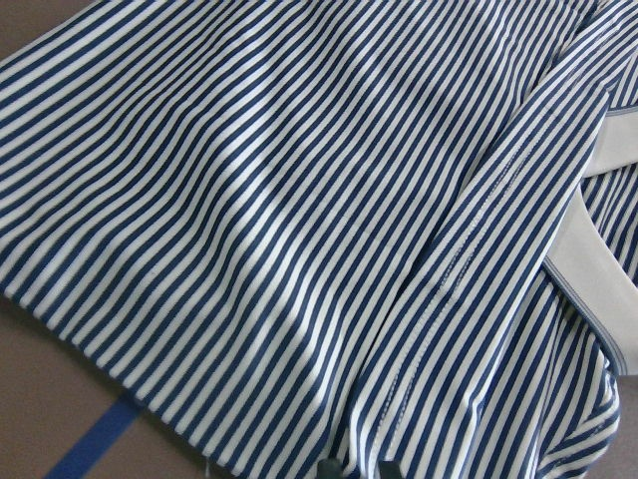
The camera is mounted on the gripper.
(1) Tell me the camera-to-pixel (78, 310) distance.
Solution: around 17.7 centimetres
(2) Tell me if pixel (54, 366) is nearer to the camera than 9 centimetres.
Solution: no
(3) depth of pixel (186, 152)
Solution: around 20.9 centimetres
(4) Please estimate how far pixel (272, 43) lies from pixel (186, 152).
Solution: around 8.7 centimetres
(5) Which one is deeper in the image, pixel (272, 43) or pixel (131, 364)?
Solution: pixel (272, 43)
